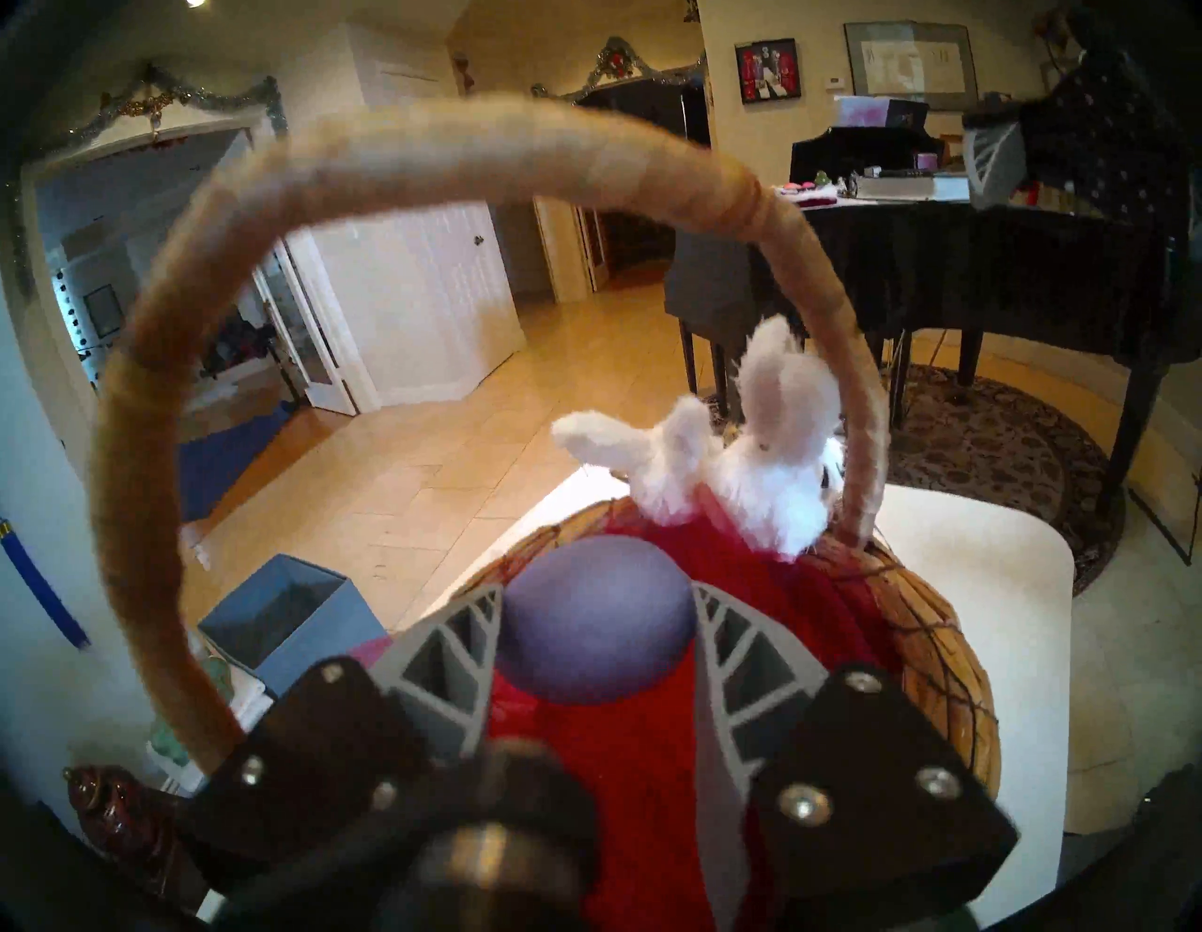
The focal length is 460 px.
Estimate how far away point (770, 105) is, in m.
2.250
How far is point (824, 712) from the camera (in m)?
0.065
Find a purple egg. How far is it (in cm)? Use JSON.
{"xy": [601, 626], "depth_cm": 10.0}
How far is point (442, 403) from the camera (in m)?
3.026
